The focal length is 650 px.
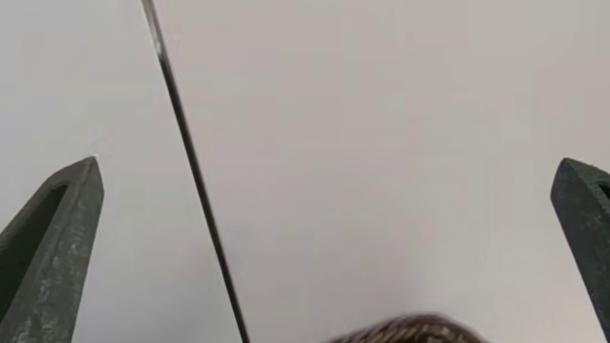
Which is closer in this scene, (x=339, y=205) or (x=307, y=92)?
(x=307, y=92)

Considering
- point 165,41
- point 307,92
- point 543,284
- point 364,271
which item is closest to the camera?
point 165,41

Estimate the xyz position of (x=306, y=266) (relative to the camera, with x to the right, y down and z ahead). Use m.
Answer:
(0.000, 0.050, 0.334)

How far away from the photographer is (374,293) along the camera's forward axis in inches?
14.01

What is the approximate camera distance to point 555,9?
325mm

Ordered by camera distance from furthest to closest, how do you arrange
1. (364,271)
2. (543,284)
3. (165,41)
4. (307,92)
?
(543,284)
(364,271)
(307,92)
(165,41)

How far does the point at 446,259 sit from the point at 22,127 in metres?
0.231

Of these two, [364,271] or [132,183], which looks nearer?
[132,183]

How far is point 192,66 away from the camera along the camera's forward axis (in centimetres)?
27.6

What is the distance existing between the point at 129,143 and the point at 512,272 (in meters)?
0.237

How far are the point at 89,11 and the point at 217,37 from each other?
54mm

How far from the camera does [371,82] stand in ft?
1.007

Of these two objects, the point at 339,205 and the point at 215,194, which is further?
the point at 339,205

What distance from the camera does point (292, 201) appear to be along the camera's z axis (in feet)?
1.040

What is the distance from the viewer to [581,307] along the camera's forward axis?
415mm

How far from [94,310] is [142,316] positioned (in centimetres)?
2.4

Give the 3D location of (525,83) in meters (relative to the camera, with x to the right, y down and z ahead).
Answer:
(0.112, -0.045, 0.336)

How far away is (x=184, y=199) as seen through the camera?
0.978 ft

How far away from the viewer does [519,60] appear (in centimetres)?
32.9

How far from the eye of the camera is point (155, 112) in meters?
0.278

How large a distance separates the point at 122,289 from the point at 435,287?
0.175 metres

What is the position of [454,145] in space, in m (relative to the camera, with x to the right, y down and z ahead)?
(0.076, -0.013, 0.336)

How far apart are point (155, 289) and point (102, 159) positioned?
0.238ft
